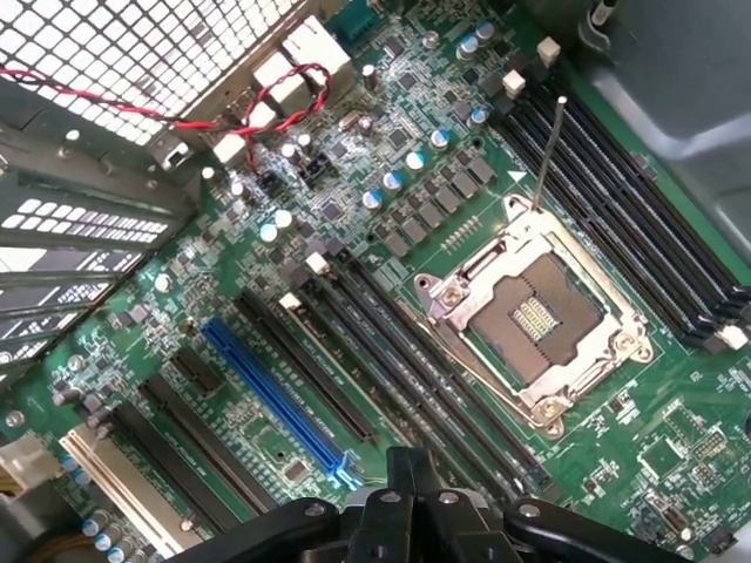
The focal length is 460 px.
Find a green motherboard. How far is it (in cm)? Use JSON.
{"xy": [653, 445], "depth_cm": 22.1}
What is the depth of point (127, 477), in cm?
21.6
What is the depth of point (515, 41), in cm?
21.5
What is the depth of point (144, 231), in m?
0.20
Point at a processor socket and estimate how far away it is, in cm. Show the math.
Position in the image: (530, 313)
Edges: (476, 253), (593, 386)
Span in the image = sqrt((593 - 476)^2 + (386 - 253)^2) = 177 px
Real span: about 8.3 cm
Distance from the camera = focal length * real span / span in the image = 460 * 8.3 / 177 = 21.6 cm
